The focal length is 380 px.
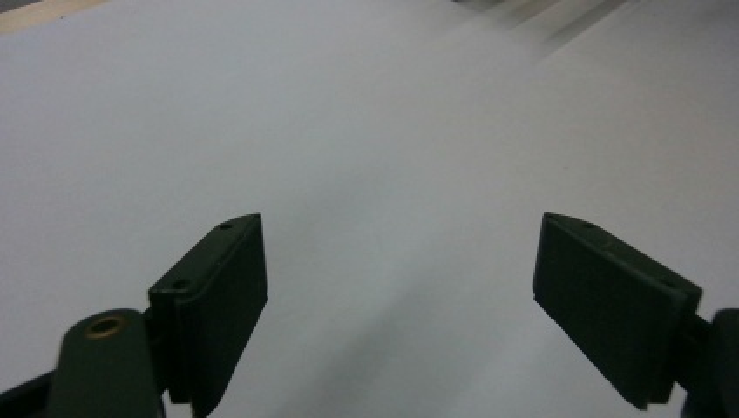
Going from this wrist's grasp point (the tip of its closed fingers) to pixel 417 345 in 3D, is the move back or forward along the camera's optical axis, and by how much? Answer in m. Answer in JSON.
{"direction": "forward", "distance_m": 0.037}

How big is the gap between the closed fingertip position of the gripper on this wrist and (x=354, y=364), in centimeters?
6.4

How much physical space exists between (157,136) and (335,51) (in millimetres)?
133

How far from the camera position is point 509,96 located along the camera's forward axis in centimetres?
24.1

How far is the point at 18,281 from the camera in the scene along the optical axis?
0.168 m

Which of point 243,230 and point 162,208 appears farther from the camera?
point 162,208

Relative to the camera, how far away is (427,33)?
28.4cm

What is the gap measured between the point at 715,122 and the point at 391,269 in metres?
0.220

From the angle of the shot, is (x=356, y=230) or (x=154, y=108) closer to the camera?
(x=356, y=230)

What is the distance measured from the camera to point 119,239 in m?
0.181

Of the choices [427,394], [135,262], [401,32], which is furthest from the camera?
[401,32]

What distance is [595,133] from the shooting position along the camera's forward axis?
221 millimetres

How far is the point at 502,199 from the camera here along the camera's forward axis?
0.193m

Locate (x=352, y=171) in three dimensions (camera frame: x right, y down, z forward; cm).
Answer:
(-0.9, -2.0, 20.5)

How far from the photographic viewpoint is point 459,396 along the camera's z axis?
0.459ft

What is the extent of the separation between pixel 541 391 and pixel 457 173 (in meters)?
0.109

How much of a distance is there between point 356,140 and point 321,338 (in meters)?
0.114

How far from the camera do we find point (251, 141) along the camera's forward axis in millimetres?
219

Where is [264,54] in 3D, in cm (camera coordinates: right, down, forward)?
(-7.6, -11.1, 27.1)

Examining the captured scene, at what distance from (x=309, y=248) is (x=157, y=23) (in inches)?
9.79

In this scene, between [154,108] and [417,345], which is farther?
[154,108]

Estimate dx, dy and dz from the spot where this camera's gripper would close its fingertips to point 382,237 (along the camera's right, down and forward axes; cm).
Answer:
(-0.3, 0.6, 6.7)

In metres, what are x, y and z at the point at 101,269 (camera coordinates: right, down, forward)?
(-0.122, 0.027, 0.171)

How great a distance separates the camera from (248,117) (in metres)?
0.231

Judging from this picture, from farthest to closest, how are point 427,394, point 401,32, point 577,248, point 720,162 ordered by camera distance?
1. point 401,32
2. point 720,162
3. point 427,394
4. point 577,248

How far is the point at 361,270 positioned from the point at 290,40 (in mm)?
197

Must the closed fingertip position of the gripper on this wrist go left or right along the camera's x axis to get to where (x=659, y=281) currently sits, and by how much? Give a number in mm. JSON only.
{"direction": "right", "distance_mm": 42}
